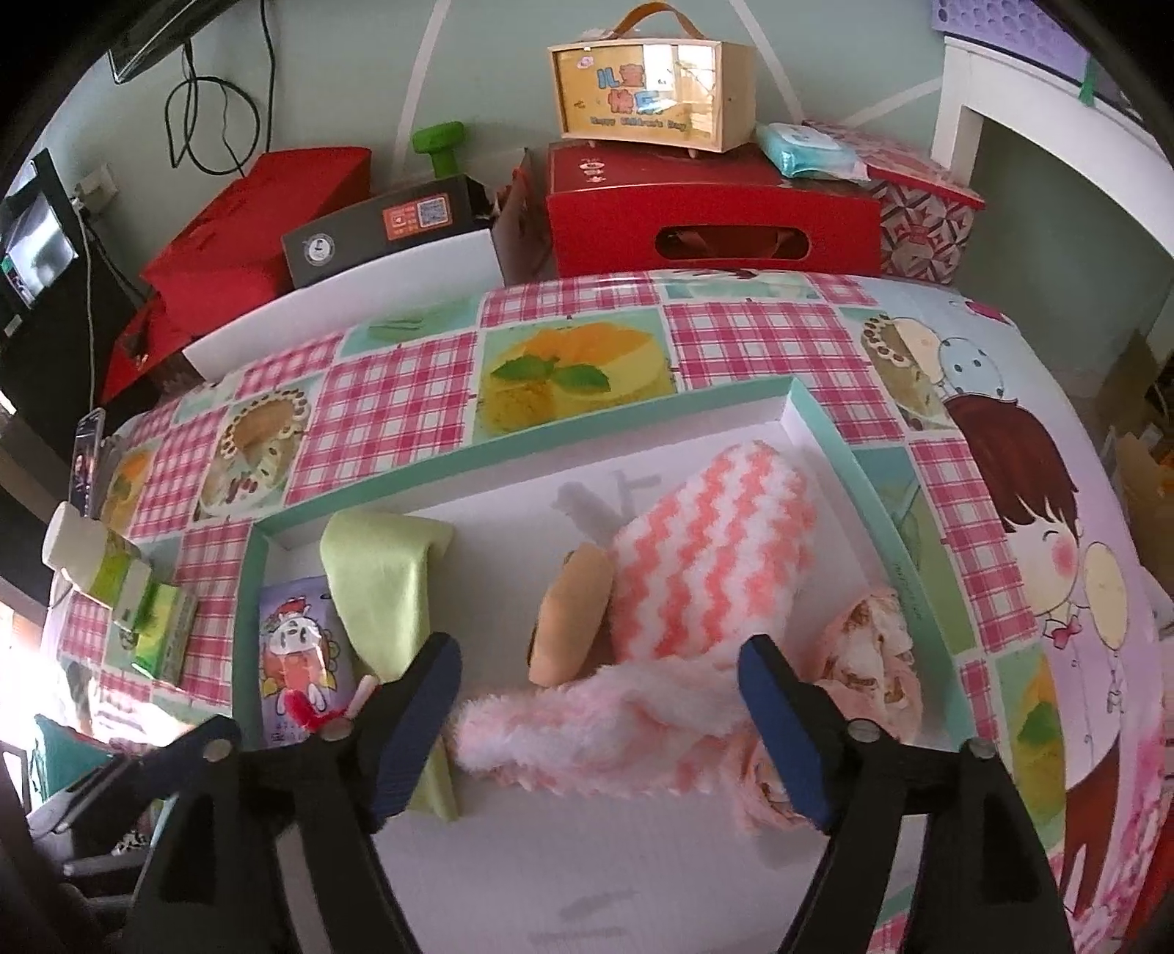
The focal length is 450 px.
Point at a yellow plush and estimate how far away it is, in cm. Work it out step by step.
Location: (571, 616)
Edge pixels: (538, 610), (604, 620)
Size in the image = sqrt((604 - 538)^2 + (620 - 610)^2) = 67 px
Physical size ≈ 2.1 cm
Depth = focal length * physical size / size in the image = 450 * 2.1 / 67 = 14.1 cm
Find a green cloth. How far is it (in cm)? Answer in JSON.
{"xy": [381, 572], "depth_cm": 14.4}
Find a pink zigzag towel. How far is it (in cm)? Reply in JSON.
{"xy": [705, 564], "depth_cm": 14.8}
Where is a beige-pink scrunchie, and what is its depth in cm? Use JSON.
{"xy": [873, 660], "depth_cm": 12.6}
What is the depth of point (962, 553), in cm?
16.9
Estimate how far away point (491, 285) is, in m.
0.339
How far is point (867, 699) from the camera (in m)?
0.117
